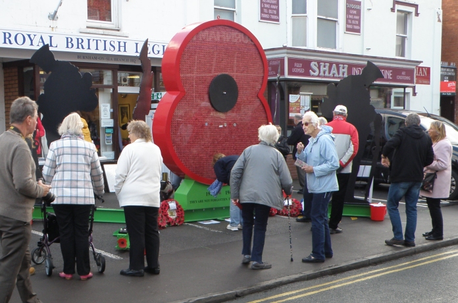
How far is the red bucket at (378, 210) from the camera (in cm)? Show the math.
Edges: (378, 202), (378, 221)
Real span ≈ 32.6 cm
Span in pixels = 221 - 202 = 19 px
Focal length ≈ 560 px
Distance = focal length × real span / span in pixels = 560 × 32.6 / 19 = 960.8 cm
